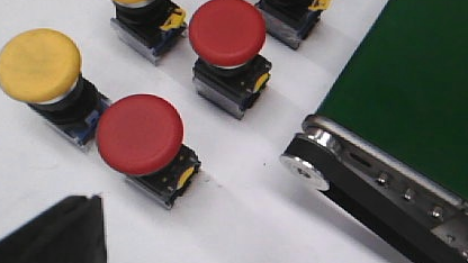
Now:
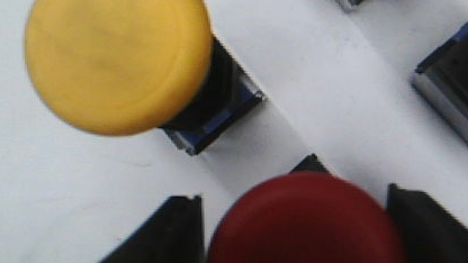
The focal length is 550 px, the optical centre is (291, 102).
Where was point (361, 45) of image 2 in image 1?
[167, 80]
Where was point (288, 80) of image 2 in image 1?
hidden
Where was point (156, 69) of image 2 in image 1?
[58, 69]
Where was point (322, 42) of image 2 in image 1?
[146, 82]
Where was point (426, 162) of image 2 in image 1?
[212, 128]
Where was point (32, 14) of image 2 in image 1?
out of view
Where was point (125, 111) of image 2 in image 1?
[46, 88]
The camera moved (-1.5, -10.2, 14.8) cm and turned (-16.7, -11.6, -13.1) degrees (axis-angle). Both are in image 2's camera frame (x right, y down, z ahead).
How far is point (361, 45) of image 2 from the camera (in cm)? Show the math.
Match in image 1: (167, 80)
Lens distortion: small
With the camera's turn undone = (167, 80) rotated by (16.7, 11.6, 13.1) degrees = (304, -100)
Parallax in y = -100 - 45 = -145 px
Pixels from centre = -100 - 102 = -202 px
Depth = (focal length * move down - pixels from centre * move ahead) / parallax = (550 * (-10.2) - (-202) * 14.8) / (-145) = (-5610 - (-2989.6)) / (-145) = -2620.4 / (-145) = 18.1 cm
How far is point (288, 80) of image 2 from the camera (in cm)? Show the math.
Match in image 1: hidden, so can't triangulate
Estimated depth ~ 18.1 cm
